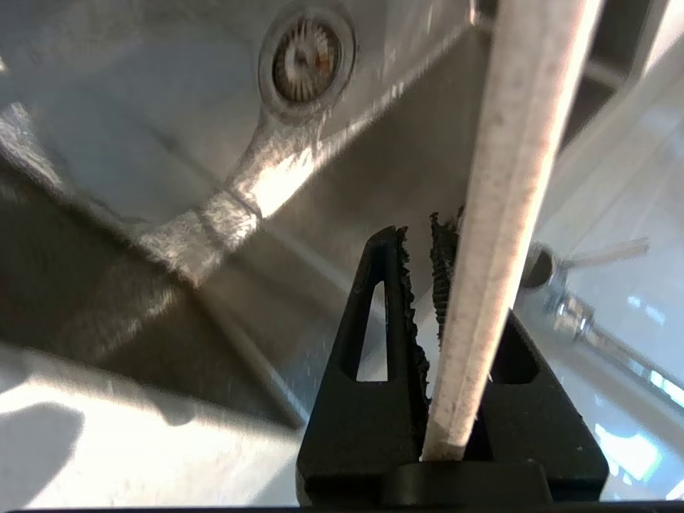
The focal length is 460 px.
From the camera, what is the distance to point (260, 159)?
0.469 m

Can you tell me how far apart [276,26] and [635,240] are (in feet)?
1.458

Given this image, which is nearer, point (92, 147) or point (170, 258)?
point (92, 147)

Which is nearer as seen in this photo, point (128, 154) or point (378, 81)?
point (128, 154)

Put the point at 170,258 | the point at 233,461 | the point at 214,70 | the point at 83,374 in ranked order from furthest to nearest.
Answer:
the point at 170,258 → the point at 214,70 → the point at 233,461 → the point at 83,374

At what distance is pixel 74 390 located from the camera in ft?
0.625

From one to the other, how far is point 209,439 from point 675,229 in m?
0.529

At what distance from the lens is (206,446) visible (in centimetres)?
28.5

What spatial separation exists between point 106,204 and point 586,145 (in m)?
0.465

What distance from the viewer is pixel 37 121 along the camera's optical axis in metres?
0.321

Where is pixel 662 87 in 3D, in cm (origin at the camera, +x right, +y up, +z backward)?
(40.5, 21.4, -54.4)

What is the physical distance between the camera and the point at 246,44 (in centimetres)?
39.0

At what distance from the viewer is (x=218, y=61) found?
0.383m

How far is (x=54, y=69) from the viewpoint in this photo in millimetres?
310

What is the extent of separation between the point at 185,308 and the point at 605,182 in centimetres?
50.0

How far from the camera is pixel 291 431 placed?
39.0 centimetres

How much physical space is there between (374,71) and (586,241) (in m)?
0.310

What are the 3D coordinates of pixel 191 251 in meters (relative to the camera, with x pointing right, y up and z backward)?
(-0.152, 0.005, -0.474)

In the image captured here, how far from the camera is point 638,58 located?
451 millimetres

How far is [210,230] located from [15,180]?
174 millimetres

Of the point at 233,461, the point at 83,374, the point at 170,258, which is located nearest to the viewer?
the point at 83,374

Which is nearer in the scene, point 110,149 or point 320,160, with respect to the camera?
point 110,149

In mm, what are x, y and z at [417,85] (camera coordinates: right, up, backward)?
(90, 202, -535)
